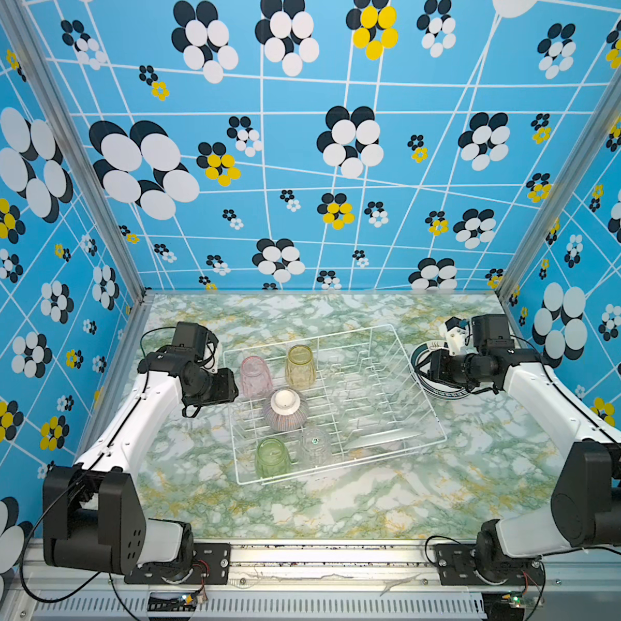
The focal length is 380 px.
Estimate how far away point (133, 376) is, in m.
1.038
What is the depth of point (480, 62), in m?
0.781
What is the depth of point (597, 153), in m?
0.878
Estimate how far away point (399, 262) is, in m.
1.186
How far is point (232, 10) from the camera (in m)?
0.722
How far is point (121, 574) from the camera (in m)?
0.427
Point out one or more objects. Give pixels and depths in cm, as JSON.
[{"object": "front white plate in rack", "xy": [381, 438], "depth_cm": 76.2}, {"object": "green glass cup", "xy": [271, 456], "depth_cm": 78.7}]
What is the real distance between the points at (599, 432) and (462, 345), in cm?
34.6
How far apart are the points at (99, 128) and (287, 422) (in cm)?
80.3
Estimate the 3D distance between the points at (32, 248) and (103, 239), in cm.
25.9
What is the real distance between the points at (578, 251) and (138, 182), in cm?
112.2
